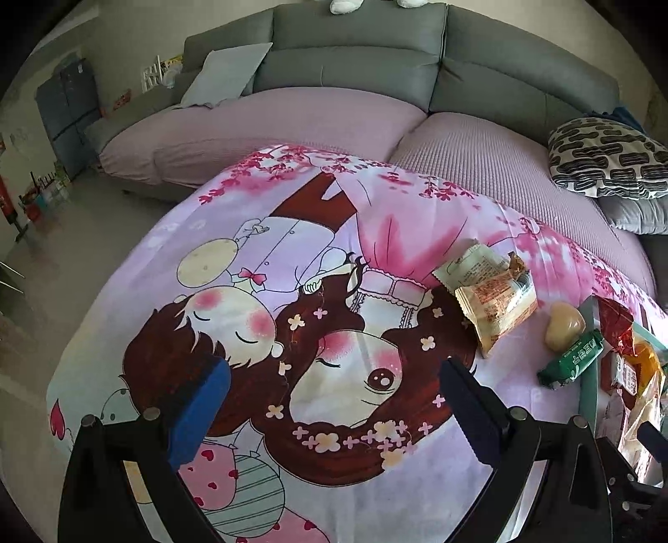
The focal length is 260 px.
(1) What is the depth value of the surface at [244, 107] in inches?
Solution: Around 25 in.
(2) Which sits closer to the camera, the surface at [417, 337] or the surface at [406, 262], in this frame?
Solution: That would be the surface at [417, 337].
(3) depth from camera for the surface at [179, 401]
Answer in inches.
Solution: Depth: 3 in.
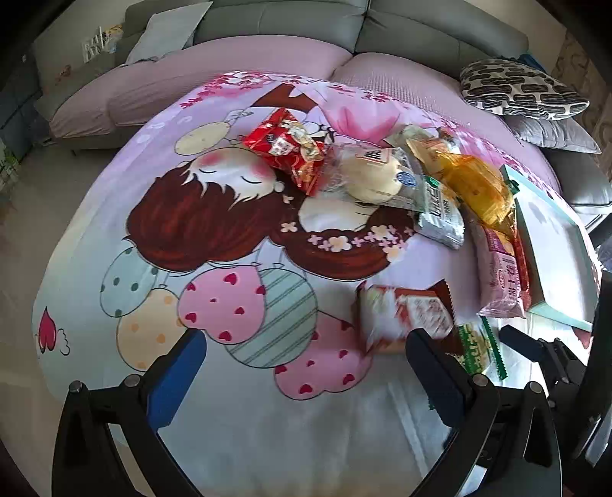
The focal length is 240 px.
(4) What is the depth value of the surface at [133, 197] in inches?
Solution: Around 7 in.
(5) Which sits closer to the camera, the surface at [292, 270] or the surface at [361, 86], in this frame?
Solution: That would be the surface at [292, 270].
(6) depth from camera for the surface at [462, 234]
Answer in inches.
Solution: Depth: 7 in.
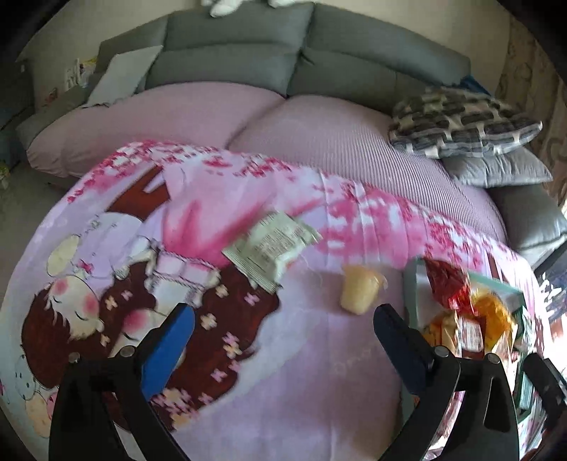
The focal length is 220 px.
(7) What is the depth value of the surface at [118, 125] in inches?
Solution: Around 18 in.
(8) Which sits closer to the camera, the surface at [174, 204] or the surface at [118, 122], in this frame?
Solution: That would be the surface at [174, 204].
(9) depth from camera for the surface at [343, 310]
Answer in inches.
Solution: Depth: 8 in.
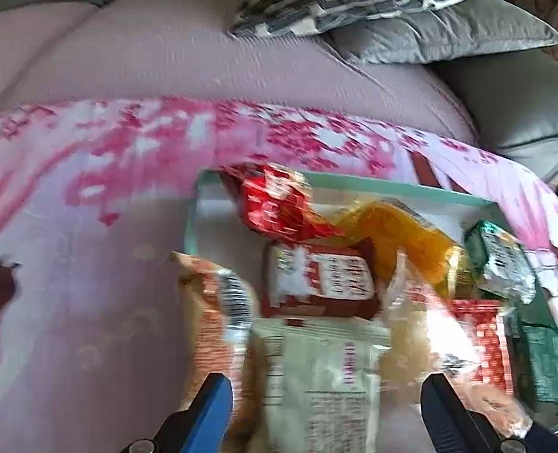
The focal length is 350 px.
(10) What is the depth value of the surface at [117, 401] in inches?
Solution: Around 7 in.
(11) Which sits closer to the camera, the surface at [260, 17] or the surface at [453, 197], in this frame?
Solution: That would be the surface at [453, 197].
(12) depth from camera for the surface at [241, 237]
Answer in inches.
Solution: Depth: 10 in.
